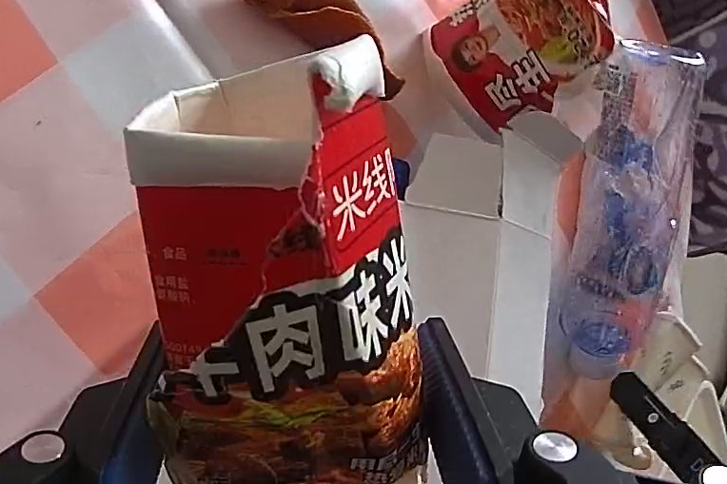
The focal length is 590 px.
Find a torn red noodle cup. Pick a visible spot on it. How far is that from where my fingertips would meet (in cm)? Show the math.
Where the fingertips would meet: at (298, 345), depth ≈ 13.1 cm
Torn red noodle cup: at (287, 401), depth ≈ 8.7 cm
Ahead = object depth − fingertip depth = 8.7 − 13.1 = -4.4 cm
Right of the fingertips ≈ -0.2 cm
Down from the fingertips ≈ -0.2 cm
Total distance = √(ahead² + right² + down²) = √((-4.4)² + (-0.2)² + (-0.2)²) = 4.4 cm
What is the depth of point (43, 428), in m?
0.168
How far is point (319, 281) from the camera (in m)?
0.082
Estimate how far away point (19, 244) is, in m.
0.174
